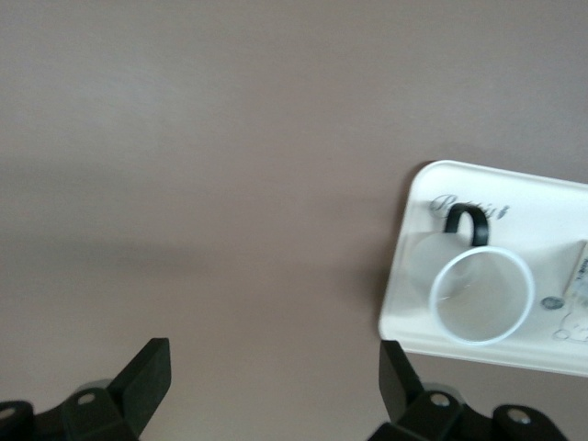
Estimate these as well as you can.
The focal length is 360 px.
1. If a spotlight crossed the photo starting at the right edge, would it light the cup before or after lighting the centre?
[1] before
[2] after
[1]
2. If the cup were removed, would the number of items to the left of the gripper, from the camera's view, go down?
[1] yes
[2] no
[2]
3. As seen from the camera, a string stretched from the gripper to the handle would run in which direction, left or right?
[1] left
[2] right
[2]
